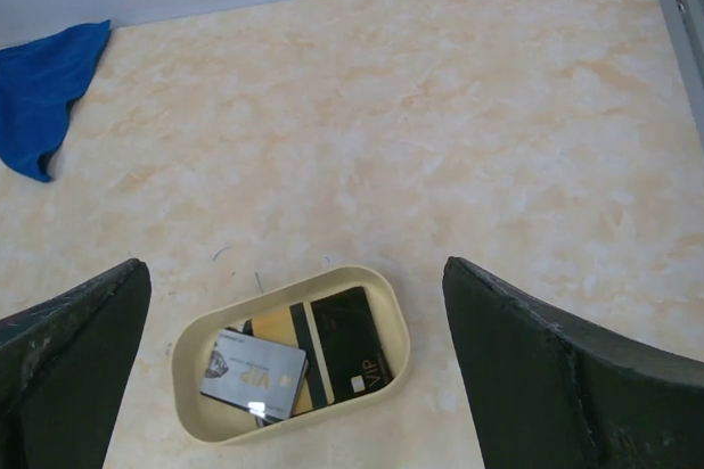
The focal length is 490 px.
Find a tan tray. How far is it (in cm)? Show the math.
Location: (219, 424)
Opposite edges: (174, 400), (403, 318)
Apparent size = sqrt((403 - 174)^2 + (400 - 318)^2) = 243 px
Real size ≈ 19.6 cm
Distance from the camera = focal length * real size / apparent size = 490 * 19.6 / 243 = 39.5 cm
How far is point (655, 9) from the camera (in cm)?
47.4
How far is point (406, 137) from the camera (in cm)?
48.2
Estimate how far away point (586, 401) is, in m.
0.075
